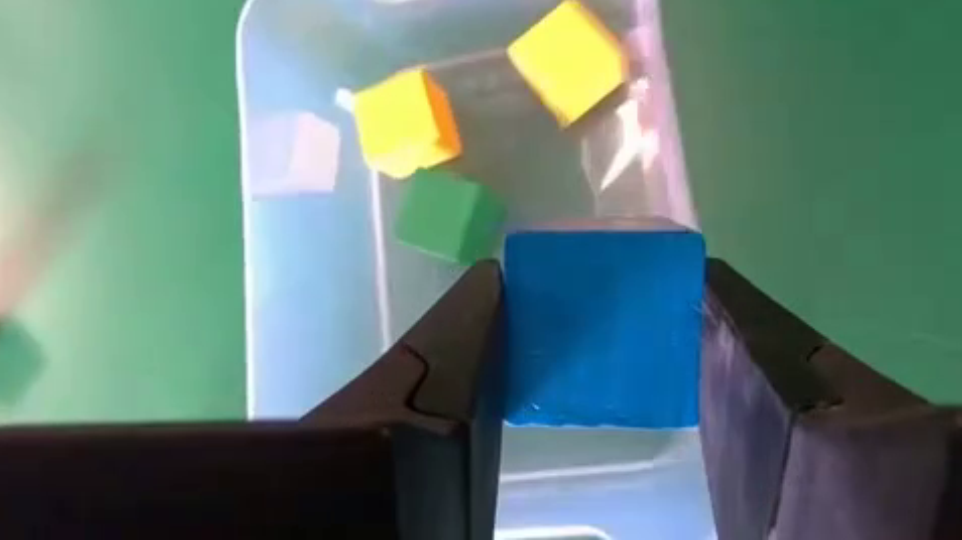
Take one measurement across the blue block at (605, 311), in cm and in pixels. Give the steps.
Real span ~ 2.9 cm
Edges: (605, 228), (605, 426)
Span in the image = 426 - 228 = 198 px
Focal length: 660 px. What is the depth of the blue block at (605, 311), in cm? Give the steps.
Depth = focal length * real span / span in the image = 660 * 2.9 / 198 = 9.7 cm
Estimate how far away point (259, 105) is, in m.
0.216
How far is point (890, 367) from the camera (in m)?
0.223
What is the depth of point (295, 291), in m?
0.219
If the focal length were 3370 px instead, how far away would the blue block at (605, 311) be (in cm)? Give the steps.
Depth = focal length * real span / span in the image = 3370 * 2.9 / 198 = 49.4 cm
